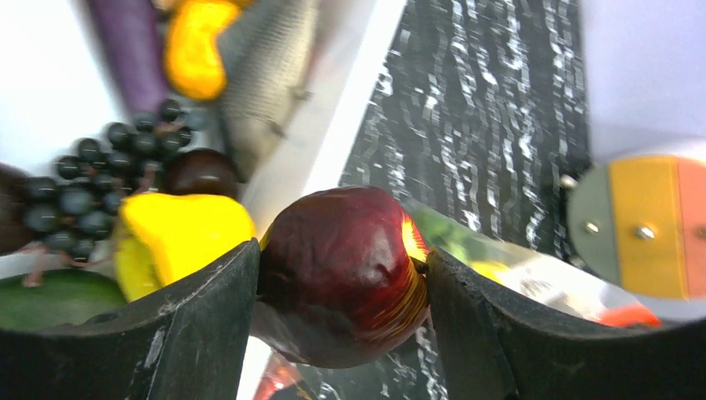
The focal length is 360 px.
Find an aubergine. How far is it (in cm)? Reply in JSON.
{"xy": [126, 18], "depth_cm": 26.3}
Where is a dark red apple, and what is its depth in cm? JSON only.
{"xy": [341, 306], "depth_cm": 12.4}
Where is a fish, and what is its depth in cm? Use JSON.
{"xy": [265, 42], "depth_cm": 28.6}
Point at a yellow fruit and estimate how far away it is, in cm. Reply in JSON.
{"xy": [190, 227], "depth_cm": 23.0}
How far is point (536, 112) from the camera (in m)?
0.64
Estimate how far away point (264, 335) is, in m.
0.14
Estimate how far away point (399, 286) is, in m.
0.13
